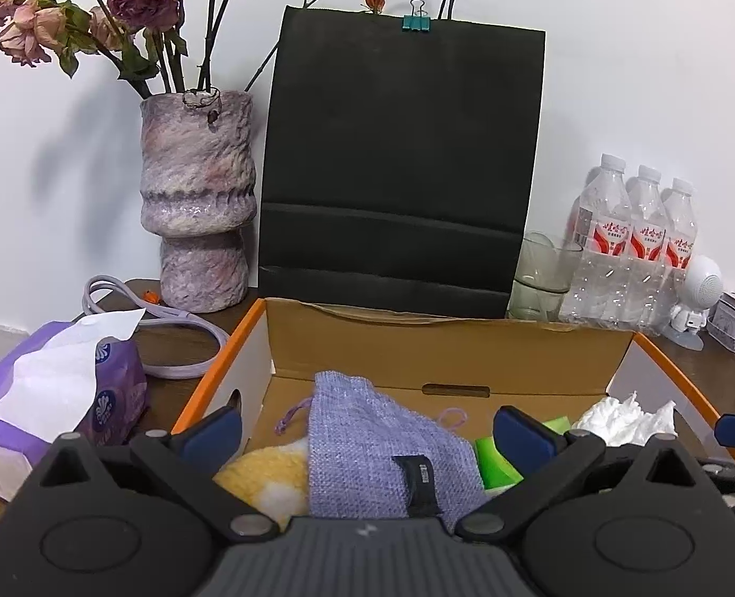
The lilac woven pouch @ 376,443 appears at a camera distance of 19.3 cm.
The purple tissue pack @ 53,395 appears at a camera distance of 16.2 cm.
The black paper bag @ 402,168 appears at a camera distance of 35.5 cm.
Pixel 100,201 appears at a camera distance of 48.9 cm.
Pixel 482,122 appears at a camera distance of 32.8 cm.
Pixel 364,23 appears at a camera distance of 31.1 cm.
